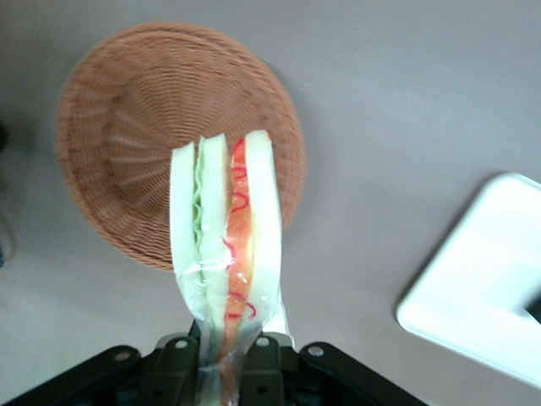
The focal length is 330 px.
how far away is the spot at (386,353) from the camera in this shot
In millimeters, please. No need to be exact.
Around 520mm
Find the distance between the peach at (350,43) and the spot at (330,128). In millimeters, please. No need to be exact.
I don't see the peach anywhere in the frame.
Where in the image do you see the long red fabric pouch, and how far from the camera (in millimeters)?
I can't spot any long red fabric pouch.
